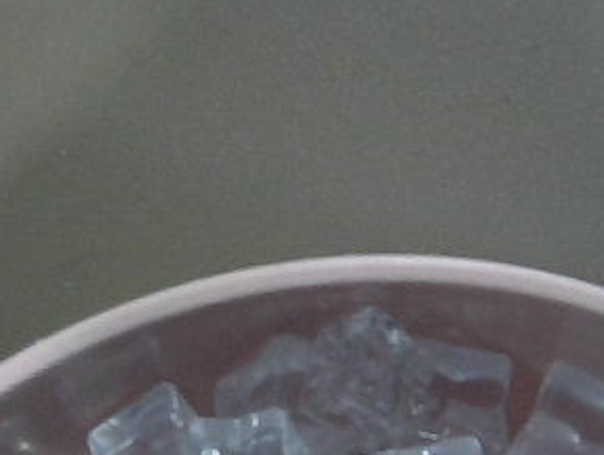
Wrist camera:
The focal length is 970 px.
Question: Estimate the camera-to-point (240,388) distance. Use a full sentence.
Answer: The z-distance from the camera to point (240,388) is 7.3 inches.

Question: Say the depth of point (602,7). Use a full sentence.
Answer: Seen from the camera, point (602,7) lies at a depth of 9.0 inches.

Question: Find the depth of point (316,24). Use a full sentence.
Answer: The depth of point (316,24) is 9.0 inches.

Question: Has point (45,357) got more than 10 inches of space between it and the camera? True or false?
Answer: False

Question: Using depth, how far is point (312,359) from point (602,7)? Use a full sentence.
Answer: distance from point (312,359) to point (602,7) is roughly 4.5 inches

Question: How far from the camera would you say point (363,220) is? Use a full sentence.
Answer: Point (363,220) is at a depth of 9.0 inches.

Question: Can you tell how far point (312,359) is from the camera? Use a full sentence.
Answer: The distance from the camera to point (312,359) is 7.2 inches.

